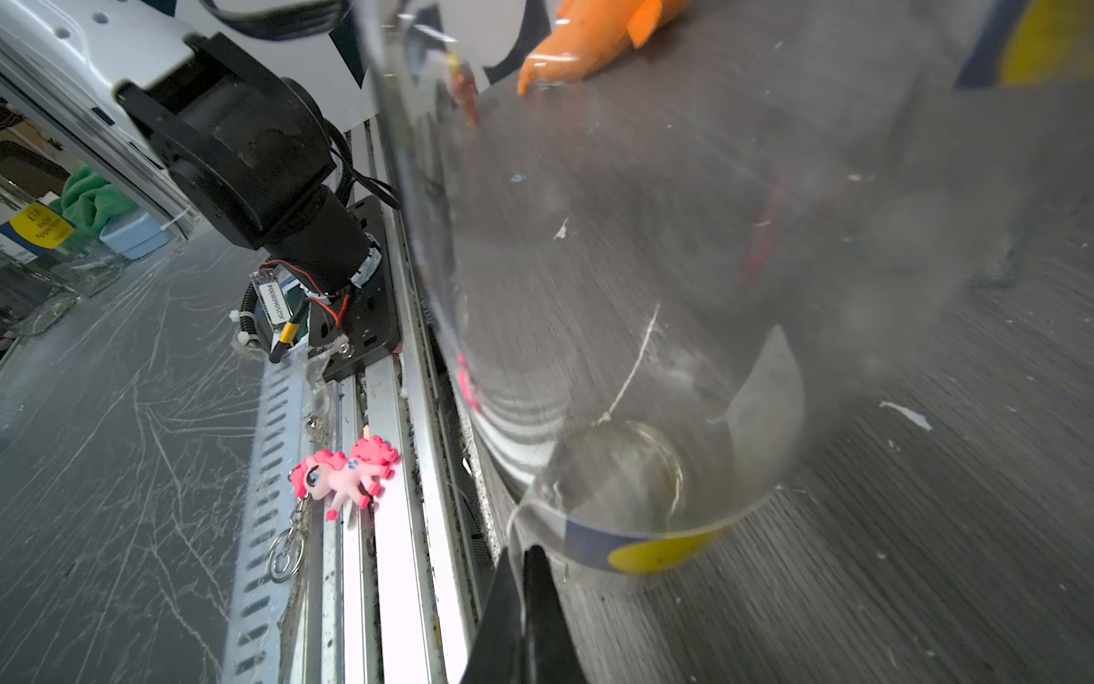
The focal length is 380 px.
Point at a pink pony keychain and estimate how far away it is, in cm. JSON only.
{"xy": [325, 473], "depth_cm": 21.1}
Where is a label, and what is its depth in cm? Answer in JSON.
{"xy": [275, 305], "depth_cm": 30.3}
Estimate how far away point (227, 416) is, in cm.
28.7
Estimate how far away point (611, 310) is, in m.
0.212
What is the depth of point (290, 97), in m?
0.223
